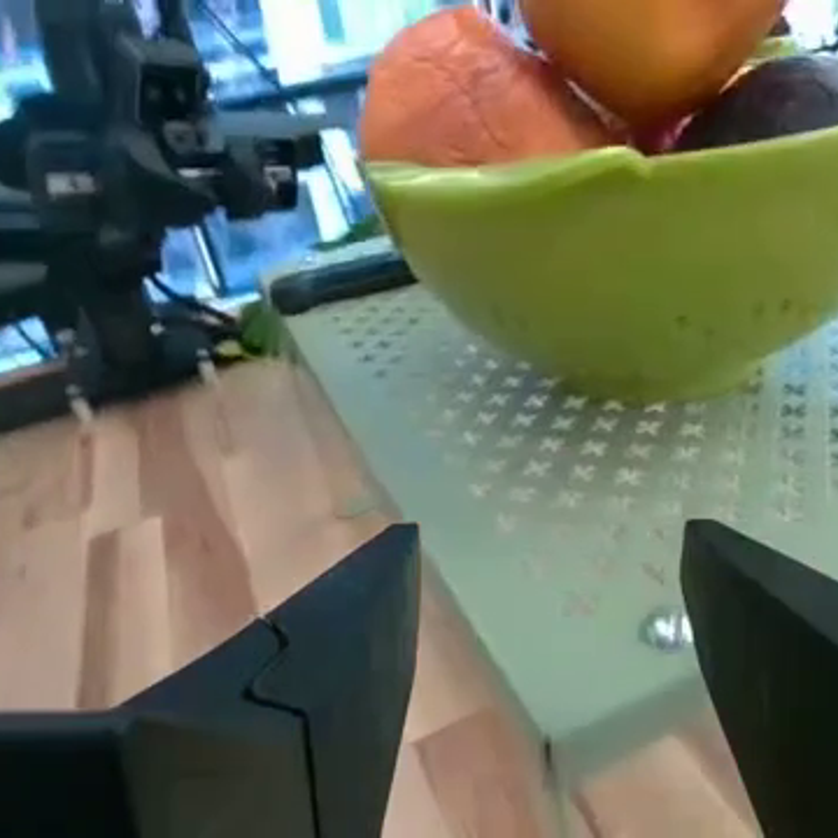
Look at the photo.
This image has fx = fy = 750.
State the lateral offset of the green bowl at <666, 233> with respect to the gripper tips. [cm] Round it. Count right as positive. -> 2
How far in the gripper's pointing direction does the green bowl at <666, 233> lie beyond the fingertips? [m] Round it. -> 0.04
